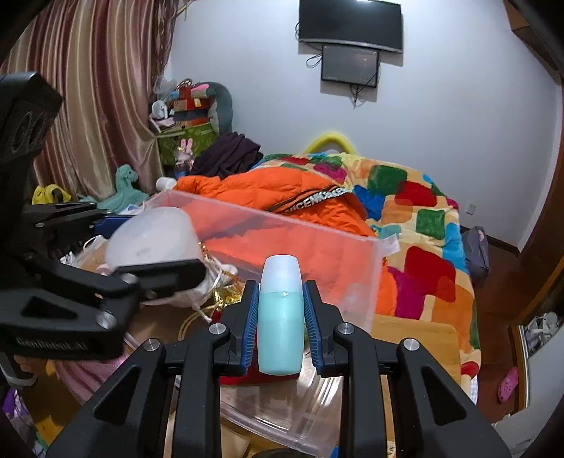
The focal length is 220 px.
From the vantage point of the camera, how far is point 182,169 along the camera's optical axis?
1009 millimetres

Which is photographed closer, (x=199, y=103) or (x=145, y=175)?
(x=199, y=103)

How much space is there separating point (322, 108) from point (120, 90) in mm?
1638

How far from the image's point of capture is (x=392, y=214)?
0.617 m

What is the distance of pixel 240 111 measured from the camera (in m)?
1.623

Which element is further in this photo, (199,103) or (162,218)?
(199,103)

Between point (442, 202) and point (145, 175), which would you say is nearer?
point (442, 202)

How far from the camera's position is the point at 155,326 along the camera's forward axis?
179mm

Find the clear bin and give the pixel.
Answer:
(310,232)

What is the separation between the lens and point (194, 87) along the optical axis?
56.08 inches

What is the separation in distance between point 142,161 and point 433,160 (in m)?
2.353

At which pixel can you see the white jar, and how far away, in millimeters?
(154, 236), 121 millimeters

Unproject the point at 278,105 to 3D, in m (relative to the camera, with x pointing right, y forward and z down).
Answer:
(0.003, 1.501, -1.013)

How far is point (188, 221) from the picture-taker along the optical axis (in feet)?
0.417

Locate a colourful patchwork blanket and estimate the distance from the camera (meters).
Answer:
(423, 218), 0.536 meters

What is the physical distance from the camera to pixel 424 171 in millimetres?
1352

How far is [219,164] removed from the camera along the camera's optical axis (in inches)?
35.49

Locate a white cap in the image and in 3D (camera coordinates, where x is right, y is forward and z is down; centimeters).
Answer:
(281, 274), at (0.2, 12.1, 2.3)

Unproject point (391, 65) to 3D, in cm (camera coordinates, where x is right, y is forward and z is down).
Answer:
(78.4, 100.2, -116.4)

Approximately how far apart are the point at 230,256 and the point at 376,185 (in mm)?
685

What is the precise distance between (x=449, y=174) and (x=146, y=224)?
1880mm
